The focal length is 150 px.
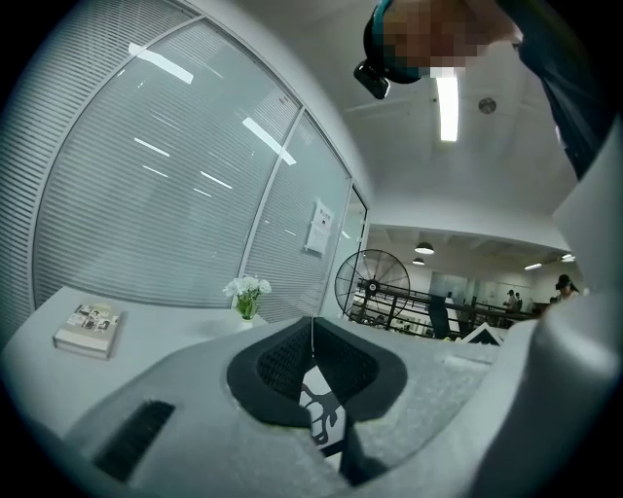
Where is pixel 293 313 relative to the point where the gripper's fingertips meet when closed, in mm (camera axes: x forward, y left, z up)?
(1186, 183, -571)

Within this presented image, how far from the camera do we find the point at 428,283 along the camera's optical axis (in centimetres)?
557.3

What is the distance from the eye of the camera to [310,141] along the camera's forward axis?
113.9 centimetres

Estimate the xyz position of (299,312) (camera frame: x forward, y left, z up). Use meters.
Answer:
(1.366, 0.127, -0.646)

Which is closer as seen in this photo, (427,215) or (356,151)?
(356,151)

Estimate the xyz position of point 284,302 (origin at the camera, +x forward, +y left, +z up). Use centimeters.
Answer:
(118.1, 23.2, -46.4)

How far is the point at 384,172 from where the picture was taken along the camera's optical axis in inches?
109.99

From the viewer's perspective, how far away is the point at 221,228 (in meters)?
0.71

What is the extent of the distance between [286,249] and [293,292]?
406 millimetres

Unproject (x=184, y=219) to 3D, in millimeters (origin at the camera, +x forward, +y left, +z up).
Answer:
(556, 599, 131)

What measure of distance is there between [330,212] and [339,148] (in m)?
0.80

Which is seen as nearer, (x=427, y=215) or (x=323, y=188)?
(x=323, y=188)

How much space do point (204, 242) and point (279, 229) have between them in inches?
20.20

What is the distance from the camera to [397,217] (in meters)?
2.44

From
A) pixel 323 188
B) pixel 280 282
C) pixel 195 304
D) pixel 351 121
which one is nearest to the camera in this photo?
pixel 195 304

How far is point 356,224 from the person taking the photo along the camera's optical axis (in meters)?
2.32

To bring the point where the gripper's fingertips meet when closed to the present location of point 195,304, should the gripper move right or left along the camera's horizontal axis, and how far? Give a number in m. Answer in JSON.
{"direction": "left", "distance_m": 0.629}

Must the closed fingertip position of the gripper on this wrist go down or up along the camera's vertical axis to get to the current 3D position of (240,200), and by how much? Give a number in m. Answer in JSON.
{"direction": "up", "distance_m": 0.319}

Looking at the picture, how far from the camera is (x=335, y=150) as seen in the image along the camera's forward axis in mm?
1438

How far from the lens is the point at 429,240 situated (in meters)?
5.07

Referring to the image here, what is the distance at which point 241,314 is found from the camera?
1.583 ft

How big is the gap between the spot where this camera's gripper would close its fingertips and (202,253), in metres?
0.78

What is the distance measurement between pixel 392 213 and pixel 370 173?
852 mm

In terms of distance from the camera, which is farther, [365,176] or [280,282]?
[365,176]

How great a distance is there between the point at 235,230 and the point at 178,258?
1.084 feet

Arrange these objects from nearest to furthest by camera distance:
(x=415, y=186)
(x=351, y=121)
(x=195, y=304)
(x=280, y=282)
(x=195, y=304), (x=280, y=282), (x=351, y=121), (x=415, y=186)

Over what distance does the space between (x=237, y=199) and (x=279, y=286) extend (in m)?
0.70
